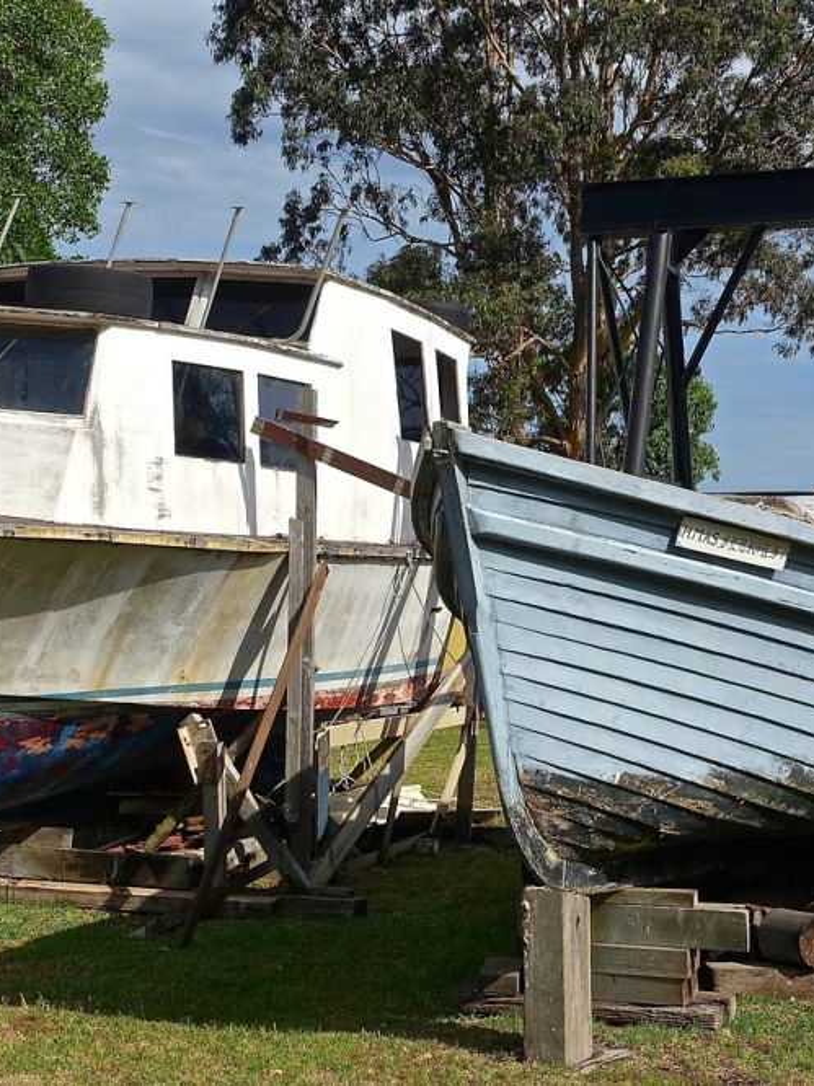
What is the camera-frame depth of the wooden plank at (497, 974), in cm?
669.5
